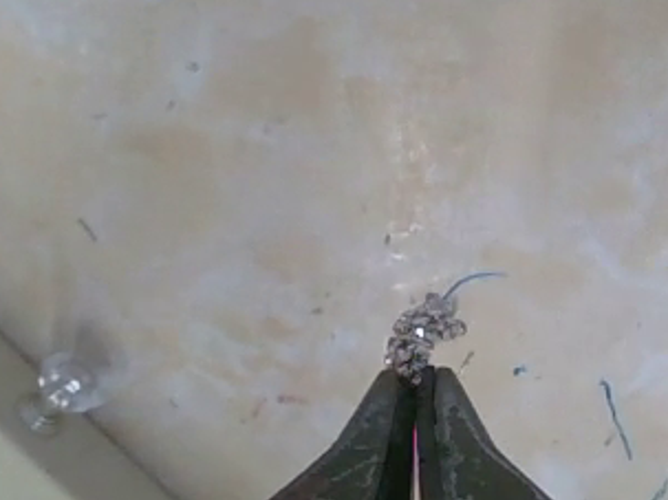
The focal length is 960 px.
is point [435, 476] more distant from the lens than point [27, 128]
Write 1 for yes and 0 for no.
0
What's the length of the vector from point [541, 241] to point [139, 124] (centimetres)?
They're about 10.9 cm apart.
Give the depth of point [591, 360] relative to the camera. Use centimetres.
Approximately 24.5 cm.
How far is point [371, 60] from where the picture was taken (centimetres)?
That's 23.6 cm.
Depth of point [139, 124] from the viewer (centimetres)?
Approximately 25.7 cm.
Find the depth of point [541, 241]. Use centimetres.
That's 23.9 cm.
